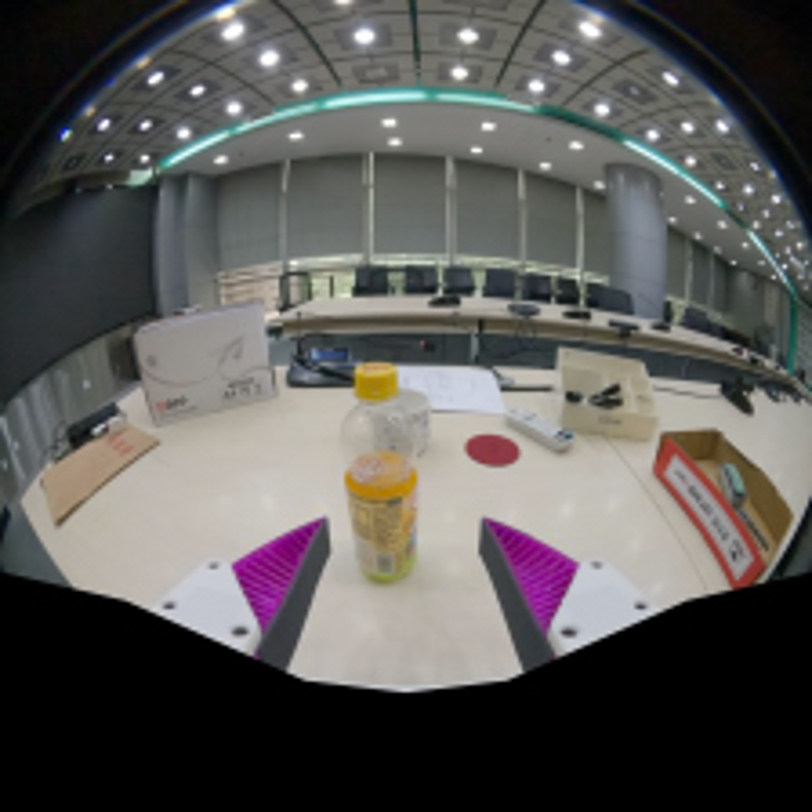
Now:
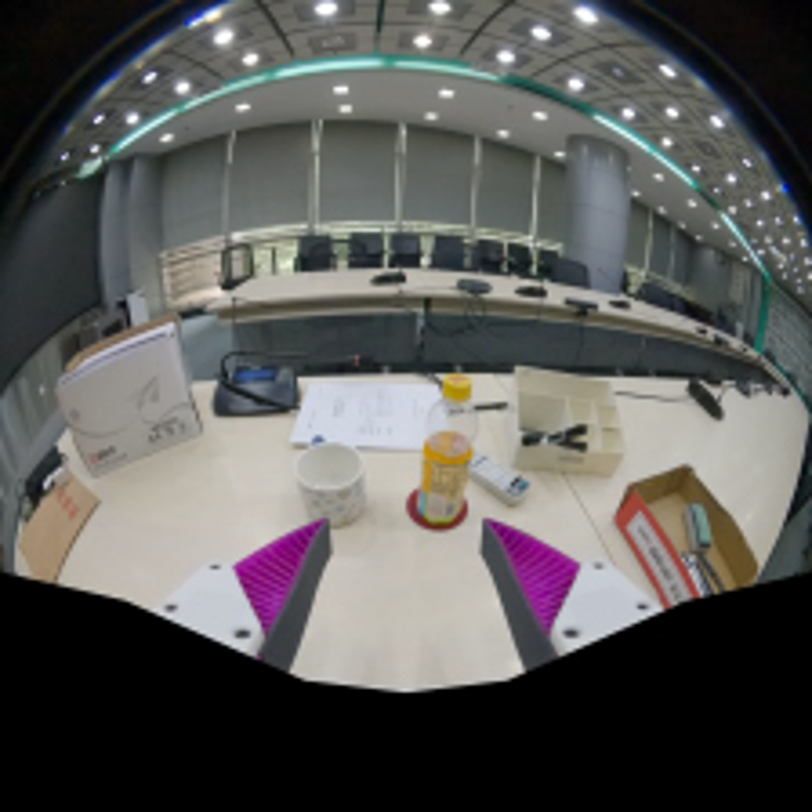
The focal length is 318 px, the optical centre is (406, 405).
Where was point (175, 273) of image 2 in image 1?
[232, 295]
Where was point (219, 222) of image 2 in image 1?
[277, 249]
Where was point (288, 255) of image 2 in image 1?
[345, 284]
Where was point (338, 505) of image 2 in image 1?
[410, 432]
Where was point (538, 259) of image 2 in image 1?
[585, 292]
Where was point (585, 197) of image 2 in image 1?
[625, 226]
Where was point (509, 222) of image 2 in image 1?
[556, 256]
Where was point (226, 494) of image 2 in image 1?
[298, 436]
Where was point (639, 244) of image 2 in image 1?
[679, 273]
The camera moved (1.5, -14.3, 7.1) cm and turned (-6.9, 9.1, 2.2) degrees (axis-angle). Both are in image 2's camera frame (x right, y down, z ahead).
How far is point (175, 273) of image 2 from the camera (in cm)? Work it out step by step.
Same point in image 1: (232, 295)
Lens distortion: too large to triangulate
Estimated depth ≈ 384.3 cm
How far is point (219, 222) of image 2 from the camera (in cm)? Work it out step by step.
Same point in image 1: (277, 249)
Lens distortion: too large to triangulate
Estimated depth ≈ 368.6 cm
